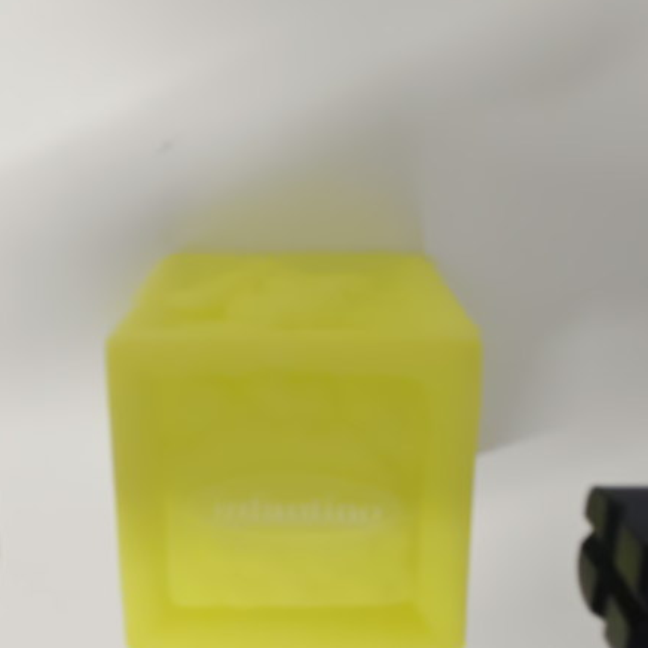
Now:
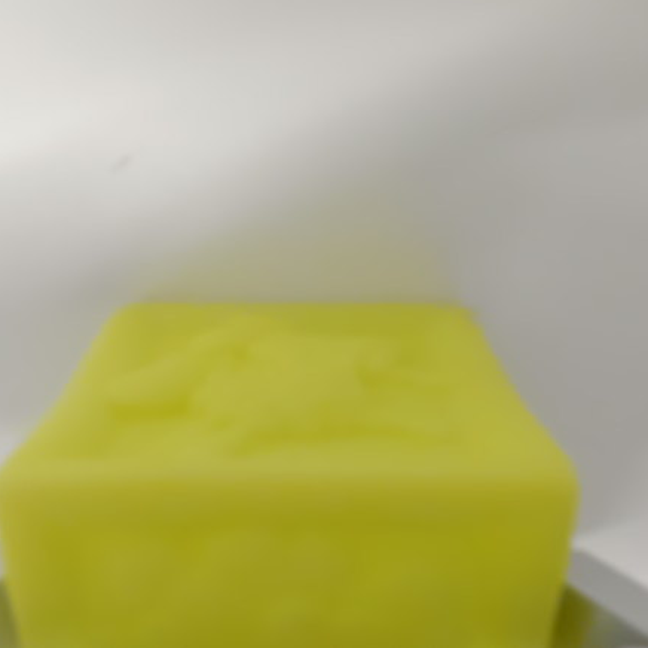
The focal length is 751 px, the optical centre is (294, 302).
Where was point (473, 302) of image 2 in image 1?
[429, 255]
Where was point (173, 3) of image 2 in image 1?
[204, 26]
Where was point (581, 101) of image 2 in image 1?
[508, 102]
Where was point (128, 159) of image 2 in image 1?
[168, 143]
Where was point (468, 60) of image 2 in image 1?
[424, 70]
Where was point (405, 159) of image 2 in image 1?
[377, 145]
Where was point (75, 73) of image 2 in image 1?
[130, 77]
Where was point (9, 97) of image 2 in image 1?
[81, 95]
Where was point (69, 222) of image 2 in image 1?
[122, 190]
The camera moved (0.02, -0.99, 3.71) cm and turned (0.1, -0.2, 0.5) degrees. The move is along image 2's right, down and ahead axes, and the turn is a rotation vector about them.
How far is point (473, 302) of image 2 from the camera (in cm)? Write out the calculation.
Match in image 1: (429, 255)
Lens distortion: small
Corrected for the turn = (429, 255) rotated by (-0.1, 0.2, -0.5) degrees = (431, 255)
Disparity in y = 255 - 302 = -47 px
Pixels from centre = 255 - 302 = -47 px
Depth = (focal length * move down - pixels from centre * move ahead) / disparity = (751 * (-0.99) - (-47) * 3.71) / (-47) = (-743.49 - (-174.37)) / (-47) = -569.12 / (-47) = 12.1 cm
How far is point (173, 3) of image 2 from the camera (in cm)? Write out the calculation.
Match in image 1: (204, 26)
Lens distortion: small
Corrected for the turn = (204, 26) rotated by (-0.1, 0.2, -0.5) degrees = (204, 28)
Disparity in x = 204 - 173 = 31 px
Pixels from centre = 204 - 294 = -90 px
Depth = (focal length * move right - pixels from centre * move ahead) / disparity = (751 * 0.02 - (-90) * 3.71) / 31 = (15.02 - (-333.9)) / 31 = 348.92 / 31 = 11.3 cm
